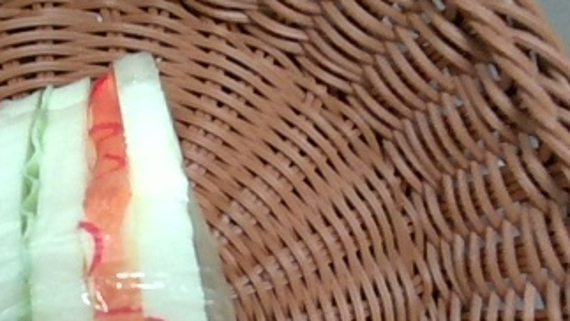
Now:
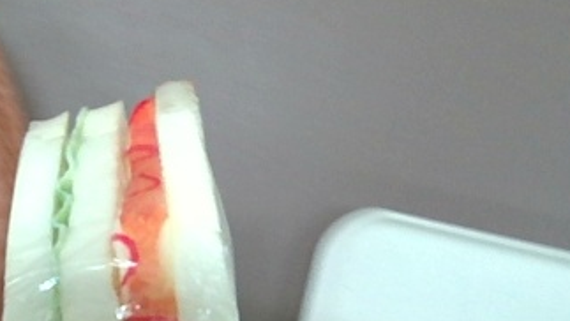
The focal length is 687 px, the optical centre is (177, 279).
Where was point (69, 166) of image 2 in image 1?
moved
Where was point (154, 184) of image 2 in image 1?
moved
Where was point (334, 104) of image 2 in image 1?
out of view
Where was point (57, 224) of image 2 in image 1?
moved
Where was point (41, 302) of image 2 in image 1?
moved
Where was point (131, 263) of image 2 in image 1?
moved
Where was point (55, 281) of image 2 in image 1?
moved
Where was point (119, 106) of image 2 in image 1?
moved
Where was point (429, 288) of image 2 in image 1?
out of view
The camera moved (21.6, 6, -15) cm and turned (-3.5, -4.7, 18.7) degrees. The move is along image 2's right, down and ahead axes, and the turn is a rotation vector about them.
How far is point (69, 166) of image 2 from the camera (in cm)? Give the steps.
In image 1: it moved, so can't triangulate
Depth: about 16.0 cm
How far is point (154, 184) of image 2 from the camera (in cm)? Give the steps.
In image 1: it moved, so can't triangulate
Depth: about 15.2 cm
